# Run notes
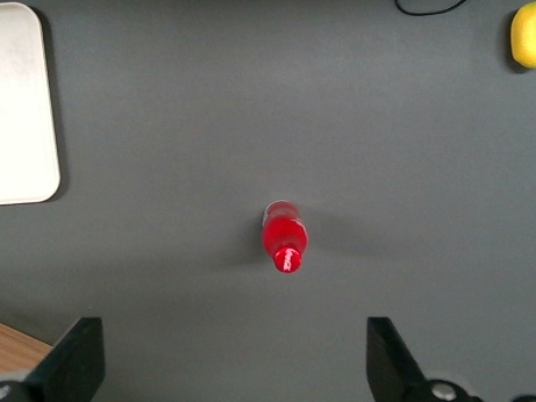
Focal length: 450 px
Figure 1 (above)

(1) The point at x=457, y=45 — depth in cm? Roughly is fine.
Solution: about 59 cm
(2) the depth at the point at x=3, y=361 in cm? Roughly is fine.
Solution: about 59 cm
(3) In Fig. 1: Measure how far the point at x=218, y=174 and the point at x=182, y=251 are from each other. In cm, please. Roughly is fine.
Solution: about 12 cm
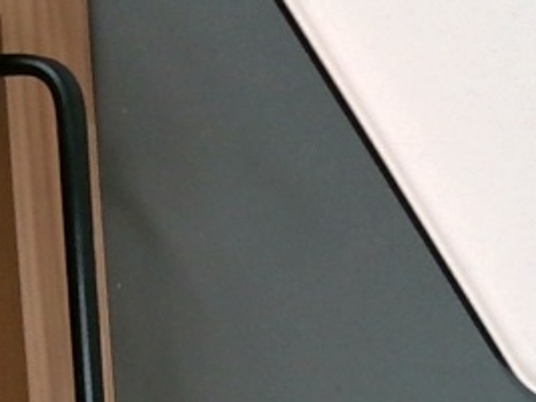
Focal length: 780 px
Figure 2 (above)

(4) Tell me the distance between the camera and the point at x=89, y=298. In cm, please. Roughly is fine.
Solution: about 25 cm
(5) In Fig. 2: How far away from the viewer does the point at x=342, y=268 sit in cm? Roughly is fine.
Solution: about 38 cm
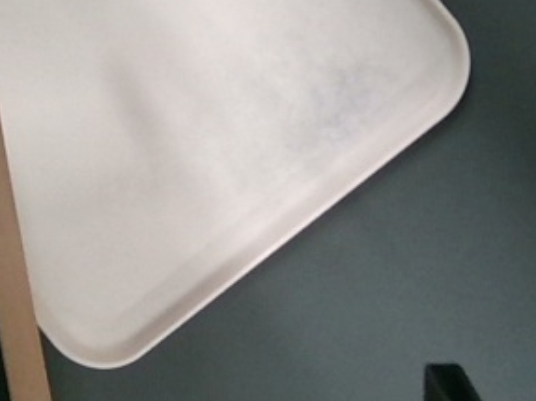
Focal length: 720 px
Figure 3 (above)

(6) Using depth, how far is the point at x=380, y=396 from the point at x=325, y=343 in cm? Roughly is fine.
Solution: about 4 cm
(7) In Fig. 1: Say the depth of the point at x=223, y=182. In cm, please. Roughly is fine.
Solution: about 62 cm
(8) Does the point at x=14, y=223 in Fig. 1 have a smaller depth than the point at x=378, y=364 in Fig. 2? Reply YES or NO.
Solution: NO
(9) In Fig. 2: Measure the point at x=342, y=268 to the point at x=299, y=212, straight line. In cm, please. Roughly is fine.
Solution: about 3 cm
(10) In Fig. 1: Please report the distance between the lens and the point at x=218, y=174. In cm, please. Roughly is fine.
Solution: about 61 cm
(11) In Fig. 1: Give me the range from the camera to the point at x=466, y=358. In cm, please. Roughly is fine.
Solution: about 67 cm
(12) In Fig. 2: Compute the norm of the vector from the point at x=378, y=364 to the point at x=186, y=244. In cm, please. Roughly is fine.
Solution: about 11 cm
